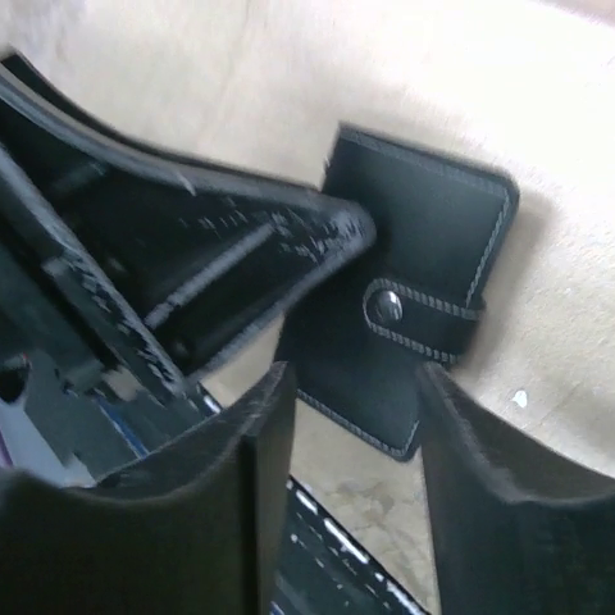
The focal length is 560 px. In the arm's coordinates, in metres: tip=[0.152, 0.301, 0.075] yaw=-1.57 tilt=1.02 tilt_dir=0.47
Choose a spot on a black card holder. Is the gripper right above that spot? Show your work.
Black card holder: pixel (390, 317)
Spot straight below the gripper: (462, 353)
Error right in the picture ≈ -0.018 m
Error up in the picture ≈ 0.014 m
Picture right, in the arm's axes = (cos(yaw), sin(yaw)) = (cos(-1.57), sin(-1.57)) = (0.001, -1.000)
Picture up, in the arm's axes = (-sin(yaw), cos(yaw)) = (1.000, 0.001)
Move = error right * picture right + error up * picture up = -0.018 * (0.001, -1.000) + 0.014 * (1.000, 0.001) = (0.014, 0.018) m
Target = tip + move = (0.152, 0.301) + (0.014, 0.018) = (0.166, 0.319) m
Length of the move = sqrt(0.014^2 + 0.018^2) = 0.023 m
Lined up (within 0.02 m)? 0.023 >= 0.02, so no
